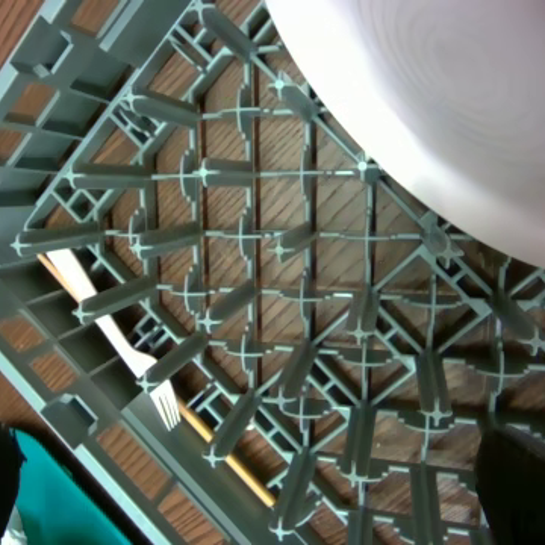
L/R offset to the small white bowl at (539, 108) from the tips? I'd say 106mm to the right.
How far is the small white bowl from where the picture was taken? The camera is 178mm from the small white bowl.
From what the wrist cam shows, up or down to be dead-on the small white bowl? Shift up, then it points at the small white bowl.
